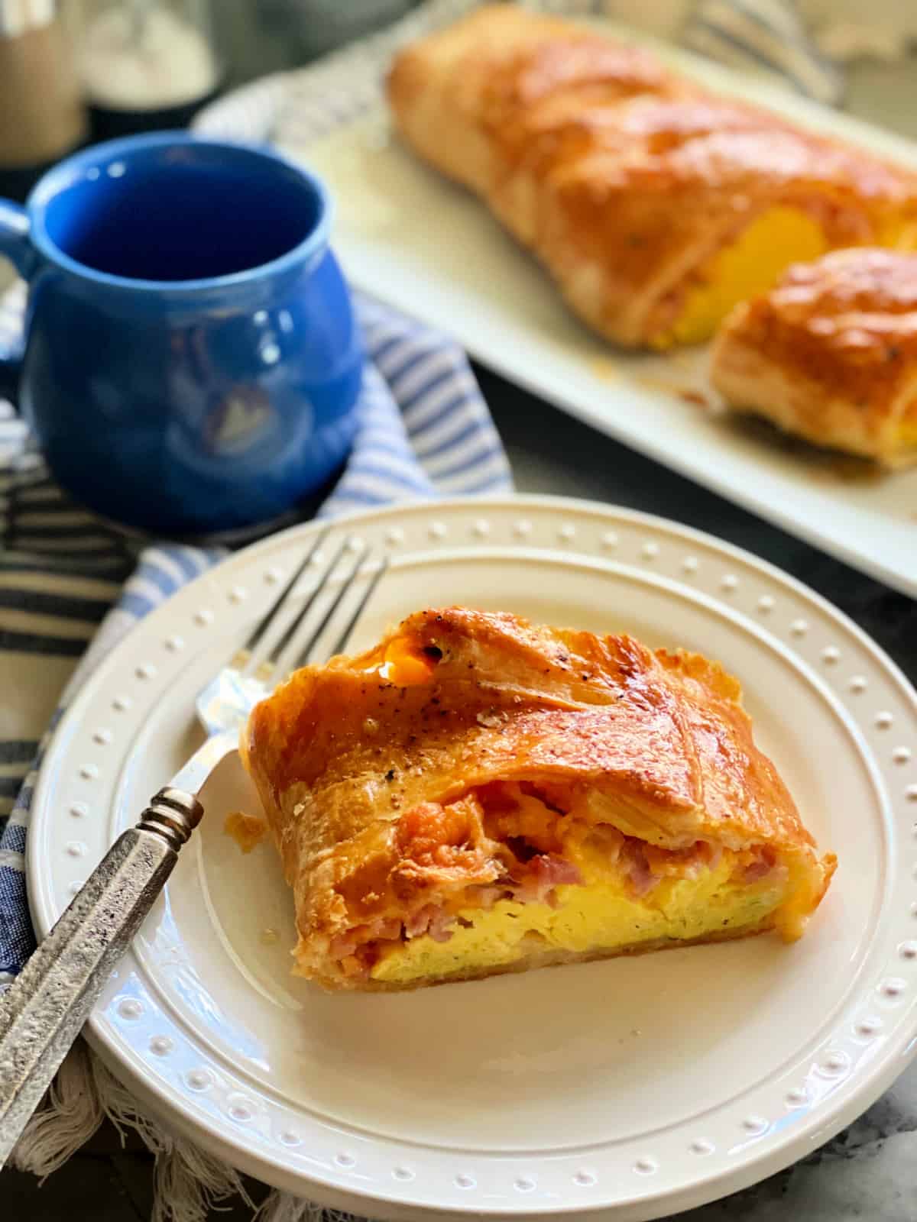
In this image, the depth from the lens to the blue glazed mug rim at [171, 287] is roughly 20 inches.
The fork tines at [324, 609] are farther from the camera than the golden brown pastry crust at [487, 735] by 3 inches.
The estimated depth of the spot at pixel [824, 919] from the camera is 18 inches.
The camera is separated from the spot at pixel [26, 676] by 21 inches.
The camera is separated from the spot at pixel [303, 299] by 21 inches.
